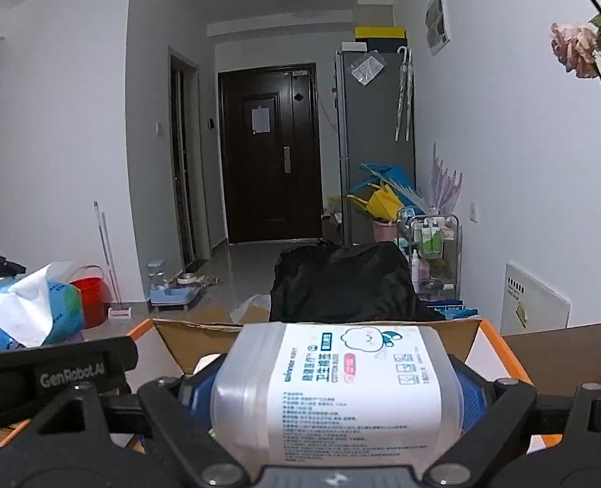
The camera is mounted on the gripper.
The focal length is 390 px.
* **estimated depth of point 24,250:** 2.58 meters
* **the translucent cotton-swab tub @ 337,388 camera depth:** 0.11 meters
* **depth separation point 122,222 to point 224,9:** 1.18 meters
